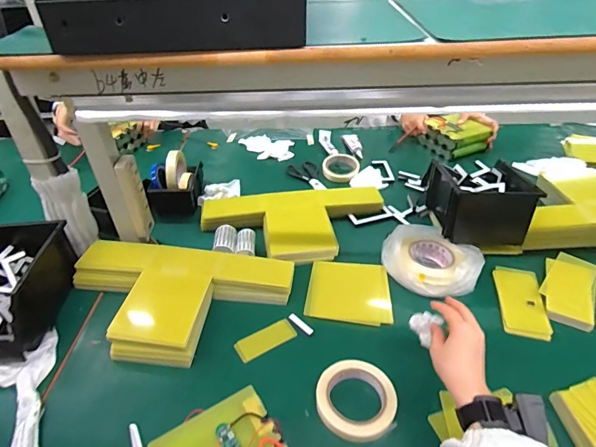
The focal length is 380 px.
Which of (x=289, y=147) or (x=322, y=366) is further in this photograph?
(x=289, y=147)

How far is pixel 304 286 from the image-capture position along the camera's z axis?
0.743 meters

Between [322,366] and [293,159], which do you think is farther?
[293,159]

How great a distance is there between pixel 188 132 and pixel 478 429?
1.170 meters

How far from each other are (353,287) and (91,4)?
0.589 metres

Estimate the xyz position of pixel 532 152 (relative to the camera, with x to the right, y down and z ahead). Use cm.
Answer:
(67.8, -20.5, 115.2)

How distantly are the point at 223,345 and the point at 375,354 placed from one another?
0.250 m

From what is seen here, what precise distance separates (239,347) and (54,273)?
36.9 centimetres

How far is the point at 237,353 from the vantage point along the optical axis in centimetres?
62.6

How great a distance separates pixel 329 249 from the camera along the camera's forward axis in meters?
0.794

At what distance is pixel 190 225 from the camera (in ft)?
2.908

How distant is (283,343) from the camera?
25.40 inches

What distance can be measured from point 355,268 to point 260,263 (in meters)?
0.190

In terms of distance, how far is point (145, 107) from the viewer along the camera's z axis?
0.541m

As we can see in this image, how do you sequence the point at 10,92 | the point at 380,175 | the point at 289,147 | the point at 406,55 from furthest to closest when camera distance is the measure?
the point at 289,147, the point at 380,175, the point at 10,92, the point at 406,55

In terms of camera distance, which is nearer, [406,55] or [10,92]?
[406,55]

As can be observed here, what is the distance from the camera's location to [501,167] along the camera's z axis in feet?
2.849

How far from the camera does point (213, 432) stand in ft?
1.498

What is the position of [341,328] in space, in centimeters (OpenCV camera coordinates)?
(7.3, 18.1, 66.3)

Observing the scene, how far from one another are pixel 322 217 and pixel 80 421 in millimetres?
570

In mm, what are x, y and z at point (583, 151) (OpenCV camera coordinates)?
(787, -197, 1104)

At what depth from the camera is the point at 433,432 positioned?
1.747ft

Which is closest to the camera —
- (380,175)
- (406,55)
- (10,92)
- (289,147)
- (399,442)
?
(406,55)
